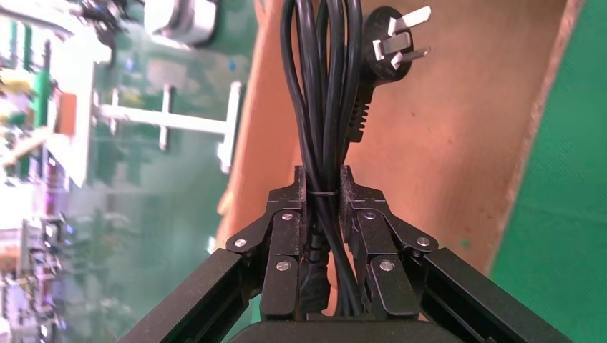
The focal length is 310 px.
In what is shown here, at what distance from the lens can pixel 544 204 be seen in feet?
0.515

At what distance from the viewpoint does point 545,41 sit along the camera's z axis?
6.19 inches

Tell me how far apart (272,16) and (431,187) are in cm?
15.8

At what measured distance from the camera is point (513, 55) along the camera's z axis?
16.7cm

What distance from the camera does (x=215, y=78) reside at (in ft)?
1.383

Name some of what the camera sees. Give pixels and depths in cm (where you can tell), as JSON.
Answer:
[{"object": "cable", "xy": [323, 86]}, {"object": "box floor", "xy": [443, 135], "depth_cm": 19.5}]

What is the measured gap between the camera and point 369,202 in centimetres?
13.2

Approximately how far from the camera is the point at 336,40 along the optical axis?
0.129 m

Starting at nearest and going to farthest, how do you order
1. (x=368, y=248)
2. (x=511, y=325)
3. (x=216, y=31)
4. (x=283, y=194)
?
(x=511, y=325), (x=368, y=248), (x=283, y=194), (x=216, y=31)

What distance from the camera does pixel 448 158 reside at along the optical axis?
193 millimetres

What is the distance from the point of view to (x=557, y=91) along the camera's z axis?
154 mm

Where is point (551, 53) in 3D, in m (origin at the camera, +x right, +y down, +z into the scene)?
(0.124, -0.062, 0.155)

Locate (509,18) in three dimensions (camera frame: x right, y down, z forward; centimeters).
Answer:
(11.2, -8.6, 16.9)

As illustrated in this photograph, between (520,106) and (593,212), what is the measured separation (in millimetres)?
61

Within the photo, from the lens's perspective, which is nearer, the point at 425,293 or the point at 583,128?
the point at 425,293

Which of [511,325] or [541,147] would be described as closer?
[511,325]

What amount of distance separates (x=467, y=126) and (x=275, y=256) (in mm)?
148

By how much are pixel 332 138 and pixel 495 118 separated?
0.101 metres
